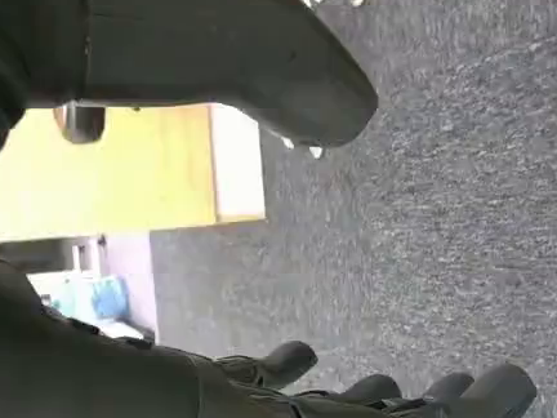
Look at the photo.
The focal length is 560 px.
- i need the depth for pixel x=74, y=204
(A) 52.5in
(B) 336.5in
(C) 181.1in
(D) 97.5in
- (A) 52.5in
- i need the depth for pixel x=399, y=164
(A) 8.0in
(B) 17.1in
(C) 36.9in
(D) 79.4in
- (C) 36.9in
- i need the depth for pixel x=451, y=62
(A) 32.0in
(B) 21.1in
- (A) 32.0in
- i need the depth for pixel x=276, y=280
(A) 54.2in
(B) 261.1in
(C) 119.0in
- (A) 54.2in
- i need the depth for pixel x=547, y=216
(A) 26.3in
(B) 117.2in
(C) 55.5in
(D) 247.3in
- (A) 26.3in
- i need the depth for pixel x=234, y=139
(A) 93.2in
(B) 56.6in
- (B) 56.6in
